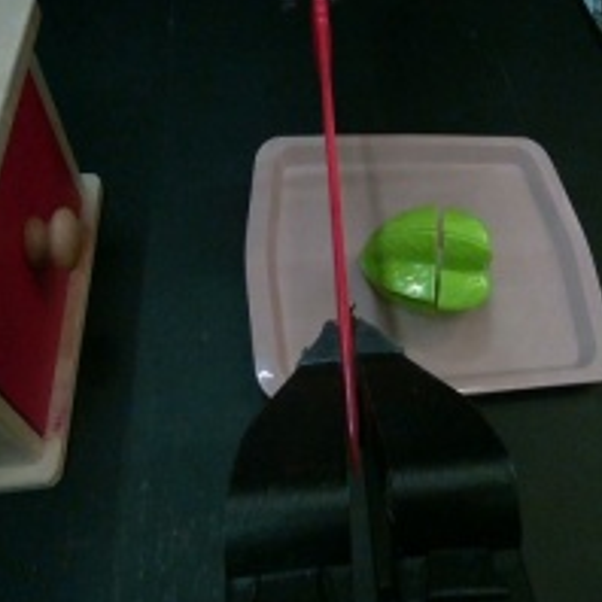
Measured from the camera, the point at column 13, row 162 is 224 mm away.
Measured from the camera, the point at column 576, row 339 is 291 mm away.
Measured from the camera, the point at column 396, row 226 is 275 mm away.
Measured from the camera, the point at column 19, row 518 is 245 mm away.
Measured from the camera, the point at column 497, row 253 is 315 mm away.
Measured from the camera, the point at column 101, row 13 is 397 mm away.
